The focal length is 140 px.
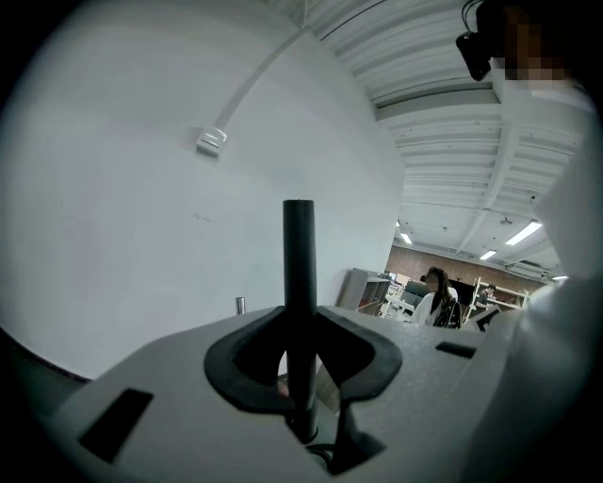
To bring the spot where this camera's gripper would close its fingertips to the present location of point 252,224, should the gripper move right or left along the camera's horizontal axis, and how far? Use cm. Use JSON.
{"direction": "left", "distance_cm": 20.9}

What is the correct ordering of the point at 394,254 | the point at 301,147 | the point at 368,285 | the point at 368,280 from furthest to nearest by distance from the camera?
1. the point at 394,254
2. the point at 368,285
3. the point at 368,280
4. the point at 301,147

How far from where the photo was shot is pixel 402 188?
180.7cm

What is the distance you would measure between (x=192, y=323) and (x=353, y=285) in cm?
101.3

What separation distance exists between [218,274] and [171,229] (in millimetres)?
237

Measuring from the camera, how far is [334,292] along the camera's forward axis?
1.050m

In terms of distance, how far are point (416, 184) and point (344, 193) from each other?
2355 mm

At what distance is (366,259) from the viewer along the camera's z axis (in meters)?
1.311

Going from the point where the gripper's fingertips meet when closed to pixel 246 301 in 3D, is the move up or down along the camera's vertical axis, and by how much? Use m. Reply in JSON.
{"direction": "down", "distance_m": 0.227}

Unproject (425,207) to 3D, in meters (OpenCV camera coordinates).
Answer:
(2.973, -0.802, 2.706)

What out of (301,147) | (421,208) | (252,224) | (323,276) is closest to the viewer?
(252,224)

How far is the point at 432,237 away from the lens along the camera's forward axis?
14.436ft

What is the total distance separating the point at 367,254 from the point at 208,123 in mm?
1461

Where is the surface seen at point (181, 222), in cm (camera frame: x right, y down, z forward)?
(-40.7, -6.3, 40.0)

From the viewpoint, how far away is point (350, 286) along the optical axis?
1.025 m

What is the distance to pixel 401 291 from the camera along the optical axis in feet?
10.808

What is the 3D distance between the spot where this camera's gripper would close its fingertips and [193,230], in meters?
0.509

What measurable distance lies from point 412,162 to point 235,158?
245.9 cm

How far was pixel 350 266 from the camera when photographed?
1.115 meters

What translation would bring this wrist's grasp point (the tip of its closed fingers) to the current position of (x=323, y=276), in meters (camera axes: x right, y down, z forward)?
(0.144, 0.187, 0.810)

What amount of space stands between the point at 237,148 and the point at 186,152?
19.1 centimetres

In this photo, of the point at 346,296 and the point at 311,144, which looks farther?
the point at 346,296

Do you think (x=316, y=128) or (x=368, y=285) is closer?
(x=316, y=128)

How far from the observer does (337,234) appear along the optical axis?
93.4cm

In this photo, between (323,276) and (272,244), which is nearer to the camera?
(272,244)

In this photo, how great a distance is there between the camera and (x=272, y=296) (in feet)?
2.271

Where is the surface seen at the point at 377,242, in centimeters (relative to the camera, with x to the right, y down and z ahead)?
(81.8, 2.4, 141.1)
